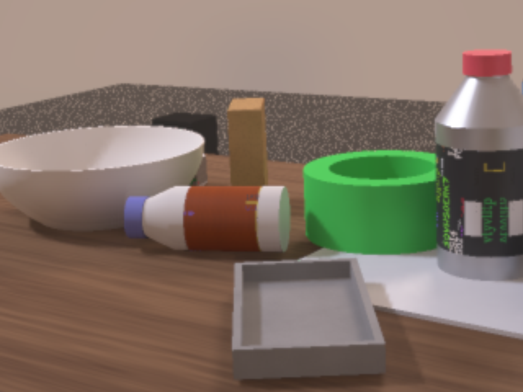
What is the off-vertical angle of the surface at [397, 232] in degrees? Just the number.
0

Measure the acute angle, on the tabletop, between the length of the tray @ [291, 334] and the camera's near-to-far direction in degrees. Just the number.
0

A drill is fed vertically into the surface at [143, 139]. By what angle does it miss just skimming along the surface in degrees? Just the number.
14

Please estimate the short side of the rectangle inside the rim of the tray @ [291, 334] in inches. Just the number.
2.6

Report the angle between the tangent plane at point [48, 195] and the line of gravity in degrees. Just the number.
25

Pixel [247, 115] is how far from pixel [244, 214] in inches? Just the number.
4.9

